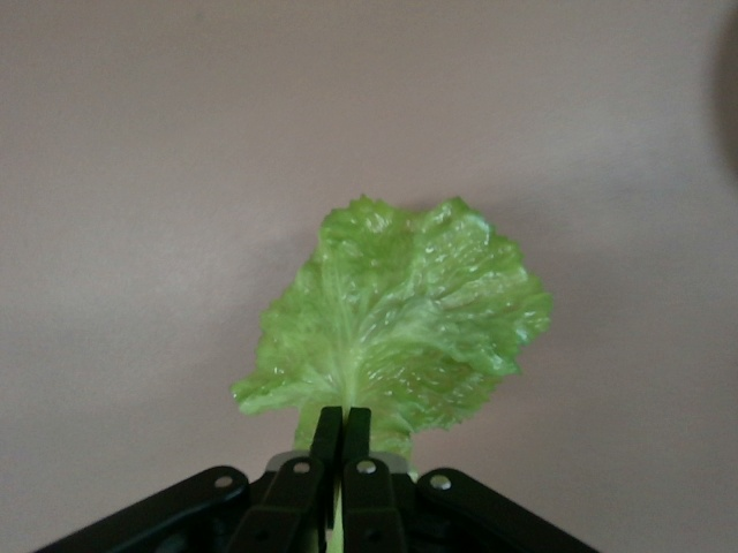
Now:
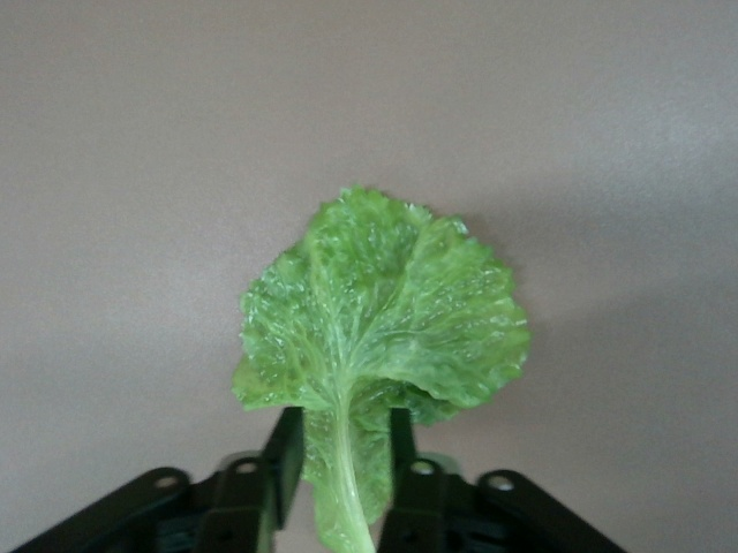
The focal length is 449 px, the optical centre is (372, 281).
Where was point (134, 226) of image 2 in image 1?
[80, 305]
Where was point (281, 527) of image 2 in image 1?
on the gripper
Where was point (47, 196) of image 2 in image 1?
[10, 279]
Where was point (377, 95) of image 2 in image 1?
[262, 224]
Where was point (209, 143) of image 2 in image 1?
[139, 249]
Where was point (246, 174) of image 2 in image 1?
[166, 273]
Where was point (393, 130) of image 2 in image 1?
[273, 250]
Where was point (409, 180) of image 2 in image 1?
[283, 284]
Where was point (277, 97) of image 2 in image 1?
[190, 220]
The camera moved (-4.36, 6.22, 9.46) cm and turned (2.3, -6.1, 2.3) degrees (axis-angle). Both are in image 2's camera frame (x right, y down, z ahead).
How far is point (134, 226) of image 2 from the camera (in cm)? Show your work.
In image 1: (80, 305)
Lens distortion: small
Corrected for the turn = (80, 305) rotated by (-2.3, 6.1, -2.3) degrees = (144, 331)
Parallax in y = 331 - 226 = 105 px
Pixels from centre = 331 - 281 = 50 px
Depth = (focal length × move down - pixels from centre × move ahead) / parallax = (449 × 6.22 - 50 × 9.46) / 105 = (2792.78 - 473) / 105 = 2319.78 / 105 = 22.1 cm
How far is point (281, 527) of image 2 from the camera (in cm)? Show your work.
In image 1: it moves with the camera, so can't triangulate
Depth by eye ≈ 13.0 cm
